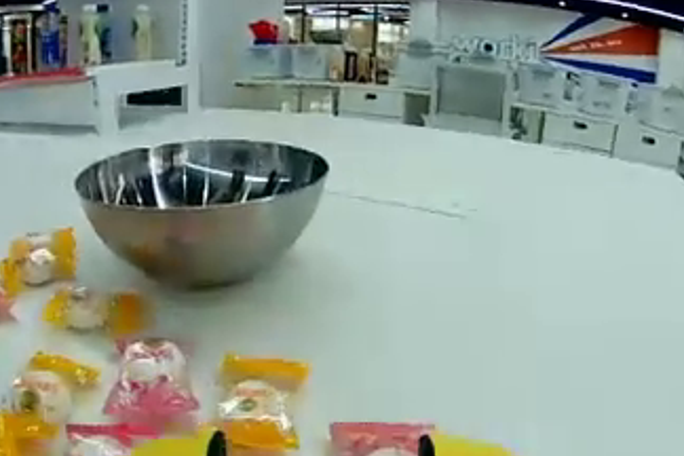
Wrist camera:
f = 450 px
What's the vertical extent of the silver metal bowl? 8.8cm
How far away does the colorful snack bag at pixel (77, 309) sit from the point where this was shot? 26.7cm
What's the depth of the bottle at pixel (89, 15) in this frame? 98.2cm
